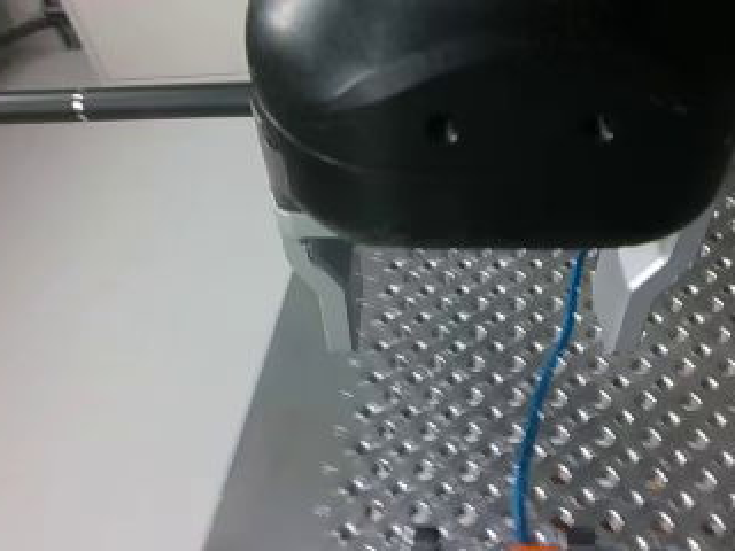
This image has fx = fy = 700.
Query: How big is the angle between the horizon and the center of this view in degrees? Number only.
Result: 45
